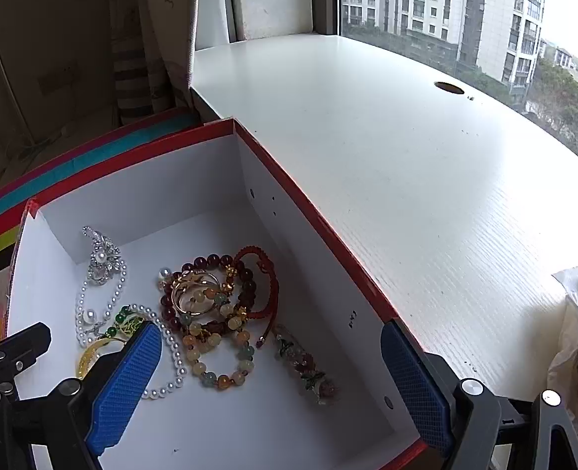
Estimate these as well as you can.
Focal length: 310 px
Query: What's the as-the-crow-flies distance from the white windowsill desk seen at (419,154) to the spot at (486,25), in centimetres? Use a full sentence.
Result: The distance of the white windowsill desk seen at (419,154) from the spot at (486,25) is about 33.8cm.
Query: Range to the spot at (146,175), in centimetres? Use a full sentence.
Result: The camera sees the spot at (146,175) at a depth of 24.8cm.
Query: Camera-to-green pendant range, in centimetres? Use a full sentence.
Result: Judging by eye, the green pendant is 21.7cm from the camera.
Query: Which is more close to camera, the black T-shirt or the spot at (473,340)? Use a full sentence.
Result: This photo doesn't show any black T-shirt.
